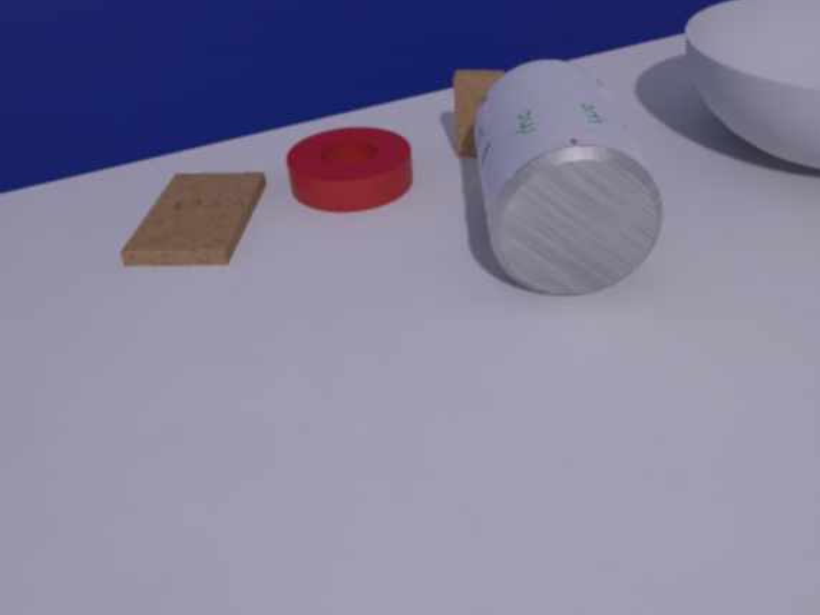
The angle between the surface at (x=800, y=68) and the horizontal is 44 degrees.
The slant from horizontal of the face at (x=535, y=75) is 12 degrees.
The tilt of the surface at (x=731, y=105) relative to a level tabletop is 66 degrees.
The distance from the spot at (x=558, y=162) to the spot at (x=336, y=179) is 14.6 cm.
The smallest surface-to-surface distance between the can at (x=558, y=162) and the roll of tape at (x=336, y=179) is 4.0 cm.
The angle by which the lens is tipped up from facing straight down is 53 degrees.
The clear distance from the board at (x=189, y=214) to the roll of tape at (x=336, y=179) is 1.5 cm.
